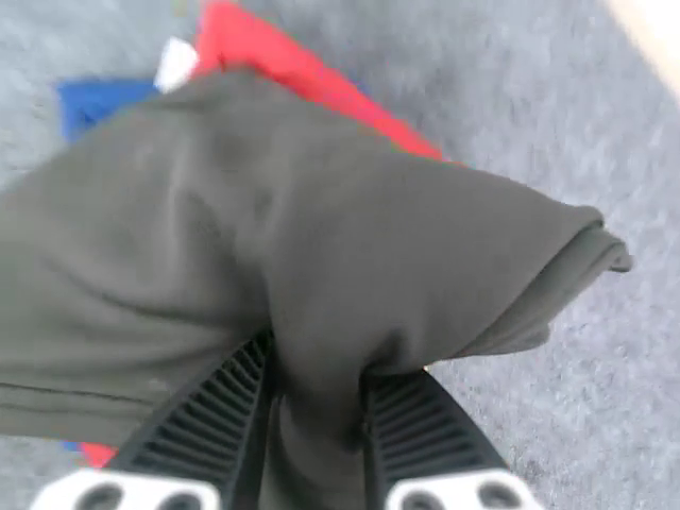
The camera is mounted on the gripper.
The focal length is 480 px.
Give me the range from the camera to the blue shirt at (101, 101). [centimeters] 22.5 cm
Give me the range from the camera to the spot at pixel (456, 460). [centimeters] 8.5 cm
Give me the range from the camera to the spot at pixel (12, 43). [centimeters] 23.8 cm
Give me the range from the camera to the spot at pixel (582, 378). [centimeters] 25.1 cm
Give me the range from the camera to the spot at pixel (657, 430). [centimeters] 25.3 cm
